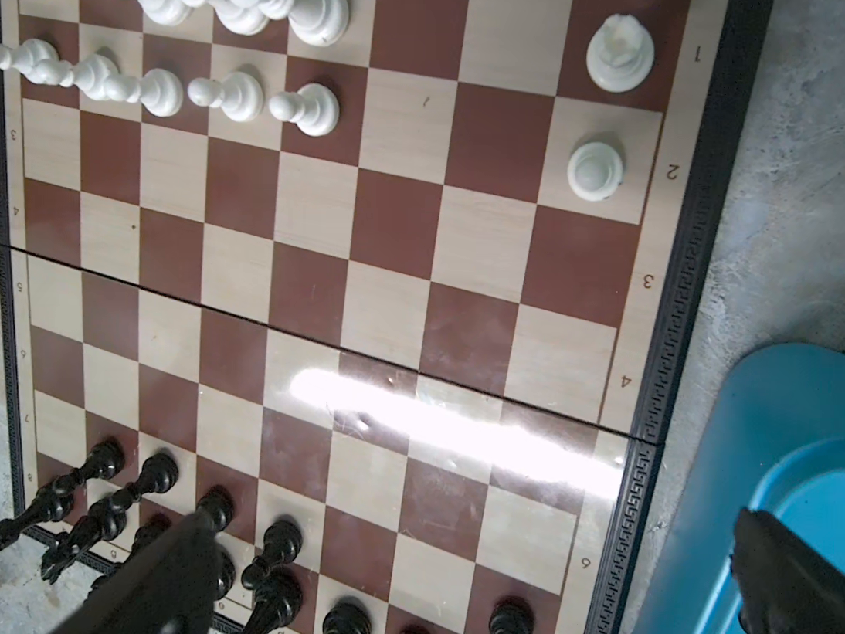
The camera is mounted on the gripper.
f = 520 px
Q: Cropping slivers off the image's upper edge, which object is lost sooner, the pawn or the white rook?
A: the white rook
Q: If I crop the image to keep only what lies left of the gripper, will the white rook still be in the crop?
A: no
